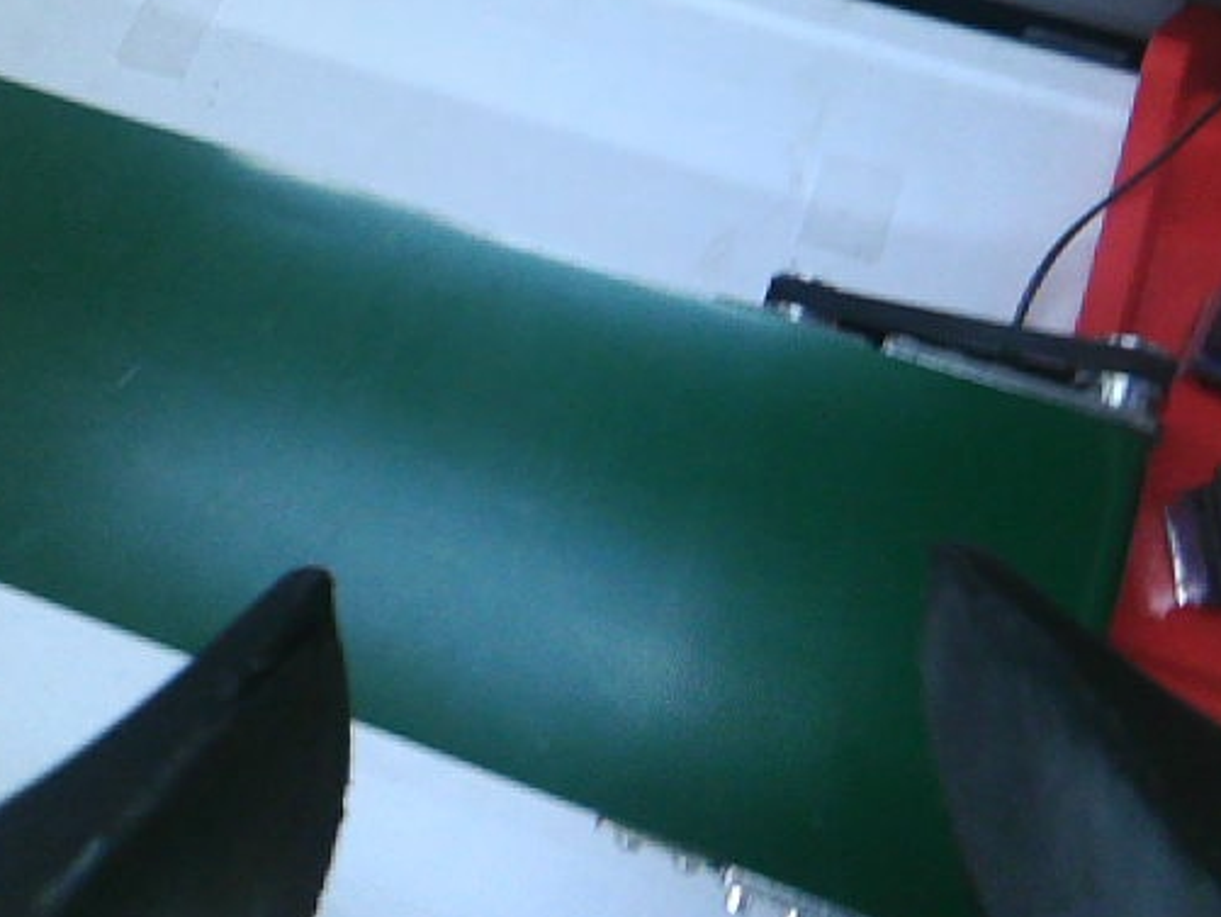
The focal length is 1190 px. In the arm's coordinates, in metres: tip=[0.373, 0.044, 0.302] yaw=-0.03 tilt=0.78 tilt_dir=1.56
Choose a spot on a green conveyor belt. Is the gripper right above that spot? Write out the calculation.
Green conveyor belt: at (456, 473)
Going straight down, the gripper lands at: (667, 783)
Gap right in the picture: about -0.056 m
Gap up in the picture: about 0.082 m
Picture right, in the arm's axes = (cos(yaw), sin(yaw)) = (cos(-0.03), sin(-0.03)) = (1.000, -0.030)
Picture up, in the arm's axes = (-sin(yaw), cos(yaw)) = (0.030, 1.000)
Move = gap right * picture right + gap up * picture up = -0.056 * (1.000, -0.030) + 0.082 * (0.030, 1.000) = (-0.054, 0.084) m
Target = tip + move = (0.373, 0.044) + (-0.054, 0.084) = (0.319, 0.128) m
Length of the move = sqrt((-0.054)^2 + 0.084^2) = 0.100 m
Lined up (within 0.02 m)? 0.100 >= 0.02, so no
